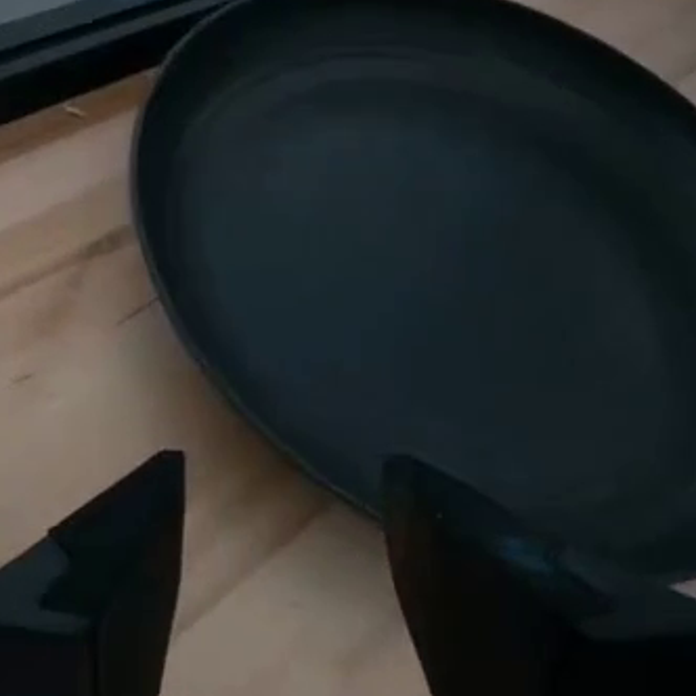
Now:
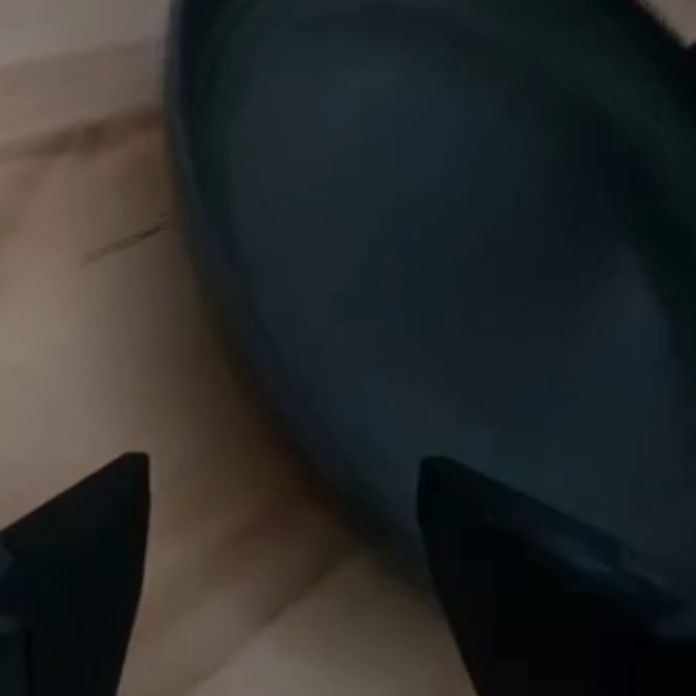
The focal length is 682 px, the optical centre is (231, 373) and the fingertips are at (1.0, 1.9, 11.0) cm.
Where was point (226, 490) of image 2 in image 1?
[228, 463]
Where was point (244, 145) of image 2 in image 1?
[213, 225]
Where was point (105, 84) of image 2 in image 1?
[112, 207]
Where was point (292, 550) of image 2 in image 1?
[284, 502]
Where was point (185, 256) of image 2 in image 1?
[168, 320]
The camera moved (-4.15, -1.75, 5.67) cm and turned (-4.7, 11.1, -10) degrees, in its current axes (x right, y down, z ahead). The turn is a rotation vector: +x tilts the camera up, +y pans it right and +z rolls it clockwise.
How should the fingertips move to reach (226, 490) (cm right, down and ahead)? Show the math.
In image 1: (228, 463)
Lens distortion: small
Corrected for the turn = (228, 463) rotated by (4.7, -11.1, 10) degrees = (84, 394)
Shift in x = 84 - 226 = -142 px
Pixels from centre = 84 - 231 = -147 px
Depth = (focal length × move right - pixels from centre × move ahead) / shift = (682 × (-4.15) - (-147) × 5.67) / (-142) = (-2830.3 - (-833.49)) / (-142) = -1996.81 / (-142) = 14.1 cm
Right of the camera = (x - centre x) × depth / focal length = (226 - 231) × 14.1 / 682 = -0.1 cm
Down from the camera = (y - centre y) × depth / focal length = (490 - 373) × 14.1 / 682 = 2.4 cm
Offset = (right, down, depth) - fingertips = (-0.1, 2.4, 14.1) - (1.0, 1.9, 11.0) = (-1.1, 0.5, 3.1) cm
Between the fingers? no
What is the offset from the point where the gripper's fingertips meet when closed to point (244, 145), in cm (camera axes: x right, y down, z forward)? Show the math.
In image 1: (213, 225)
Lens distortion: small
Corrected for the turn = (213, 225) rotated by (4.7, -11.1, 10) degrees = (110, 149)
Shift in x = 110 - 244 = -134 px
Pixels from centre = 110 - 231 = -121 px
Depth = (focal length × move right - pixels from centre × move ahead) / shift = (682 × (-4.15) - (-121) × 5.67) / (-134) = (-2830.3 - (-686.07)) / (-134) = -2144.23 / (-134) = 16.0 cm
Right of the camera = (x - centre x) × depth / focal length = (244 - 231) × 16.0 / 682 = 0.3 cm
Down from the camera = (y - centre y) × depth / focal length = (145 - 373) × 16.0 / 682 = -5.3 cm
Offset = (right, down, depth) - fingertips = (0.3, -5.3, 16.0) - (1.0, 1.9, 11.0) = (-0.7, -7.2, 5.0) cm
Between the fingers? no
